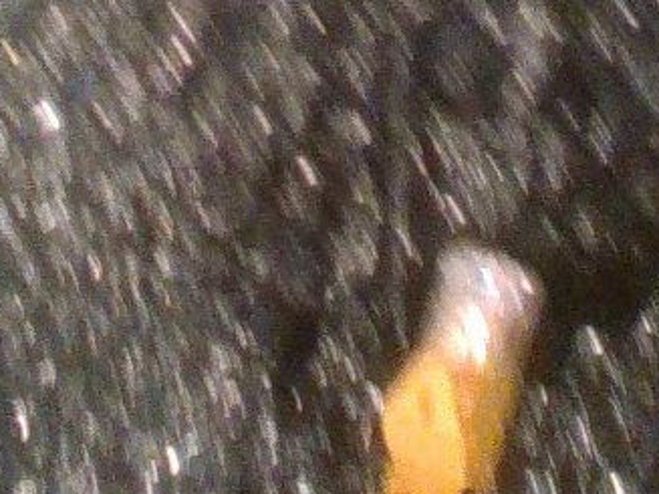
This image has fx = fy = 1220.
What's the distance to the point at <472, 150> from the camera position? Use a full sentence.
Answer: From where the picture was taken, the point at <472, 150> is about 16.6 cm away.
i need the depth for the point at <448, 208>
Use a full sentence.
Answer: The point at <448, 208> lies at roughly 16.8 cm from the camera.
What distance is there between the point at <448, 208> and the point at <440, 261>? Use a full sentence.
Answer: A string stretched from the point at <448, 208> to the point at <440, 261> would measure 0.8 cm.
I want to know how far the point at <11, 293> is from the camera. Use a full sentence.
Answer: Along the camera's viewing axis, the point at <11, 293> is 18.2 cm out.
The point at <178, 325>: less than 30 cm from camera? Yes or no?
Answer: Yes.
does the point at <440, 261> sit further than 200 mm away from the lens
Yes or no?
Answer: No.
